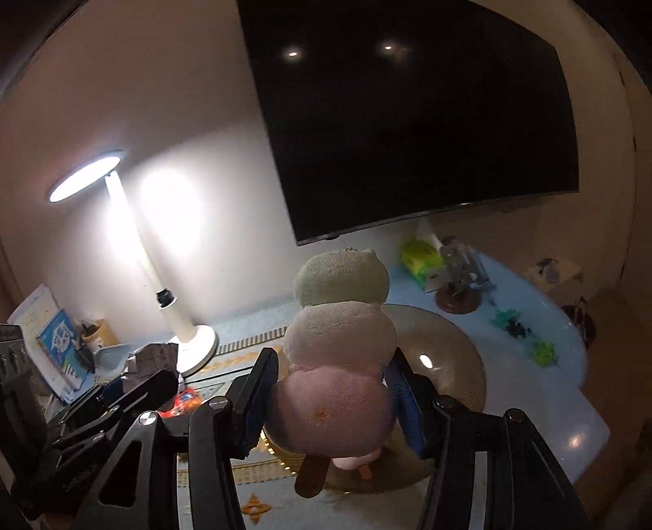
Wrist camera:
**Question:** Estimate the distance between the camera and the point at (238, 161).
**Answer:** It's 42.1 centimetres away.

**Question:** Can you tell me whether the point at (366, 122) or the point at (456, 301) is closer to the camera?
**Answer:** The point at (366, 122) sits closer.

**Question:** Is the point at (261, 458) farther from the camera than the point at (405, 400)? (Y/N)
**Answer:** Y

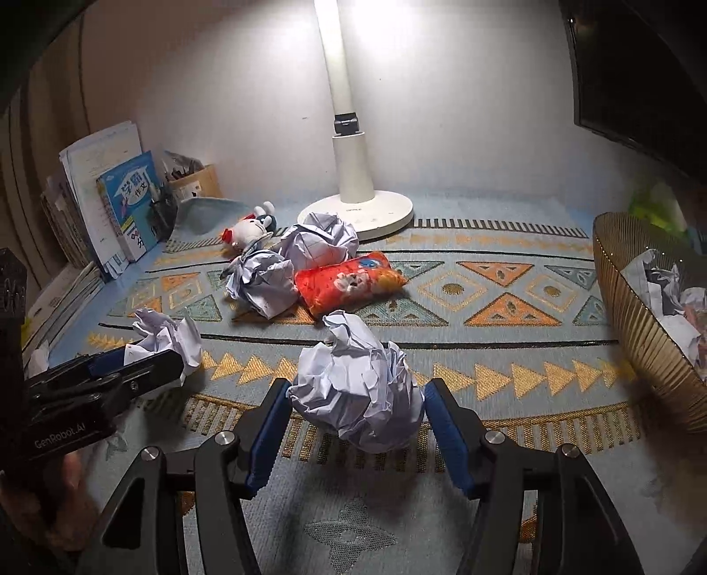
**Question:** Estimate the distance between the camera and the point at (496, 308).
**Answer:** It's 20.0 centimetres away.

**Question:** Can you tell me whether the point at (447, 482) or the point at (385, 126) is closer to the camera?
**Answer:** The point at (447, 482) sits closer.

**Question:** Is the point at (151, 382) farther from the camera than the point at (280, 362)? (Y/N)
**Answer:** N

